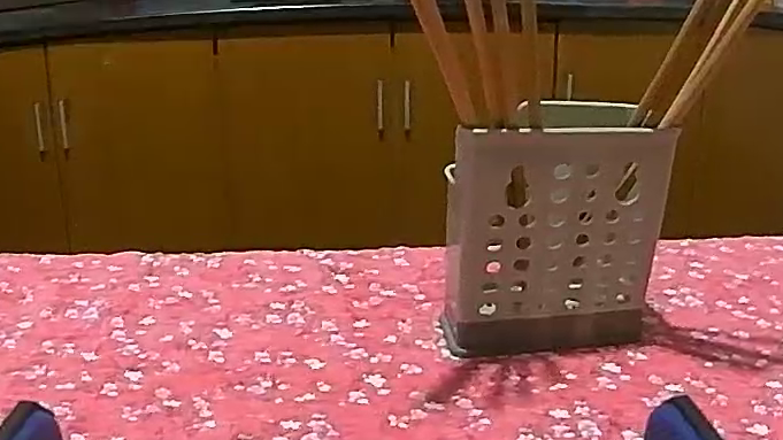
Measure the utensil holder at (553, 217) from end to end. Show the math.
Real span ≈ 15.8 cm
Endpoints: (555, 349), (565, 102)
Span in pixels = √((565 − 555)² + (349 − 102)²) = 247 px
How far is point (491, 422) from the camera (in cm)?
36.3
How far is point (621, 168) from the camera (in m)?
0.39
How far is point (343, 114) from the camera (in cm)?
154.6
